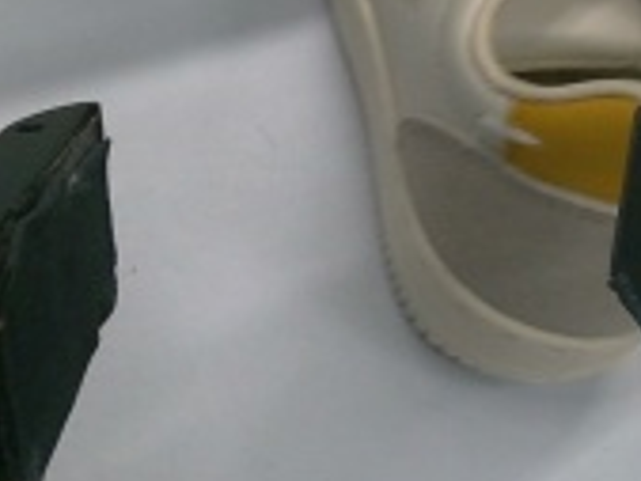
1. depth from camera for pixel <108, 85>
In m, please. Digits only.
0.18
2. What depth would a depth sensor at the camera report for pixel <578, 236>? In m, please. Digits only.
0.14
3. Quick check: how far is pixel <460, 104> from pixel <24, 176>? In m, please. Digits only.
0.08
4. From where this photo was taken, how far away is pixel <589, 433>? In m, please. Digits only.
0.17
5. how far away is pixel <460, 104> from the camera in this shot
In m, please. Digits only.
0.14
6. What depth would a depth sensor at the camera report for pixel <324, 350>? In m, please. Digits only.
0.17
